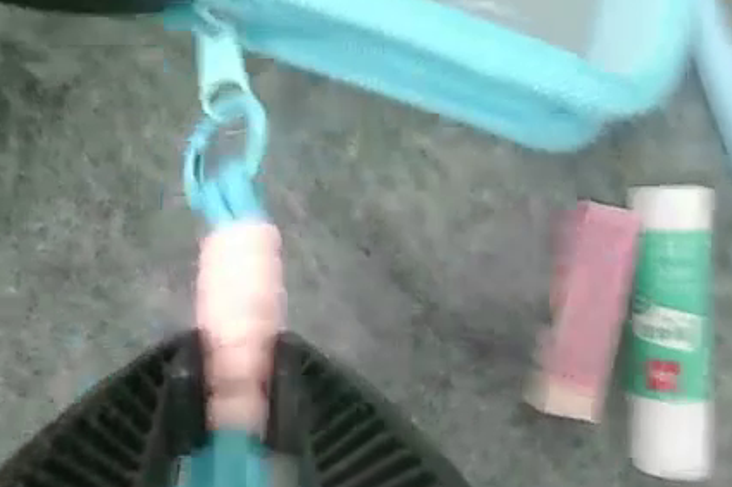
Q1. Give the depth of the pink eraser relative to the camera. Report lengths in millimetres.
A1. 210 millimetres.

Q2. Calculate the distance from the glue stick at (665, 334) to the pink eraser at (581, 310). Report lengths in millimetres.
A2. 25 millimetres.

Q3. What's your best estimate of how long the pink eraser is in millimetres?
A3. 58 millimetres.

